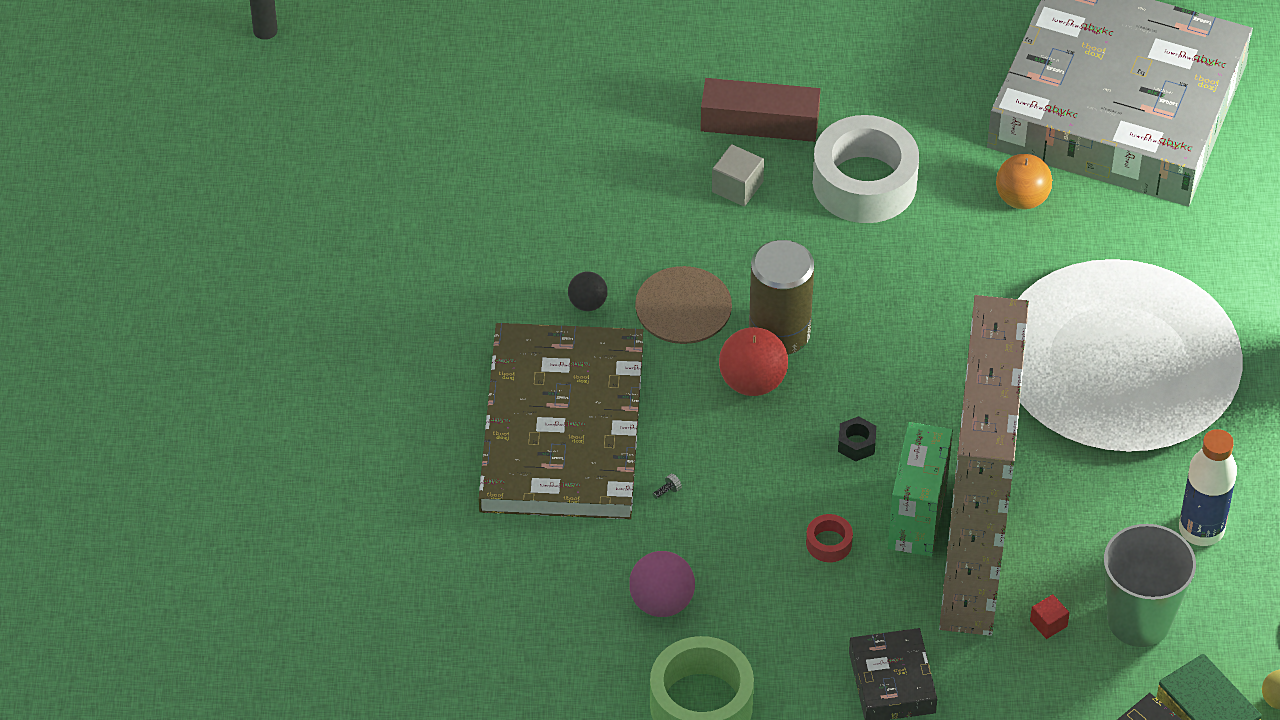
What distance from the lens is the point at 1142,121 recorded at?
4331mm

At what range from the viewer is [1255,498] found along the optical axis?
4.100 m

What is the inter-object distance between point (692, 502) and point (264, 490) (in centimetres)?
44.4

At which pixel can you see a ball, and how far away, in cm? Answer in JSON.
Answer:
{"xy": [587, 291], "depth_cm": 421.9}

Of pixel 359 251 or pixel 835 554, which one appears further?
pixel 359 251

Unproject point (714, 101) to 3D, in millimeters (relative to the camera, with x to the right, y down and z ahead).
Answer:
(82, -286, 4379)

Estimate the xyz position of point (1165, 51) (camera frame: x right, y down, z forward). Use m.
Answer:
(0.583, -0.342, 4.394)

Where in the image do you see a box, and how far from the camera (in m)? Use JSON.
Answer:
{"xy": [984, 464], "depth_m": 3.769}

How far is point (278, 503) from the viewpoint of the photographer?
4096 millimetres

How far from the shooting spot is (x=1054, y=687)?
395.8cm

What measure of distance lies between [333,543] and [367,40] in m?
0.695

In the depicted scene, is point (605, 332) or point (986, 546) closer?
point (986, 546)

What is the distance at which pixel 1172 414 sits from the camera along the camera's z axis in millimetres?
4155

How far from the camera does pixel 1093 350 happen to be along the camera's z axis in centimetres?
421.3

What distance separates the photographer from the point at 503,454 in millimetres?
4103

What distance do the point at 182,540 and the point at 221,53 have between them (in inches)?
26.45

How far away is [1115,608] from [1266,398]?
0.363 m

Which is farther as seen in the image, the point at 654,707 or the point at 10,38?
the point at 10,38

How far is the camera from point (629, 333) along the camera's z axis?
420.0 cm
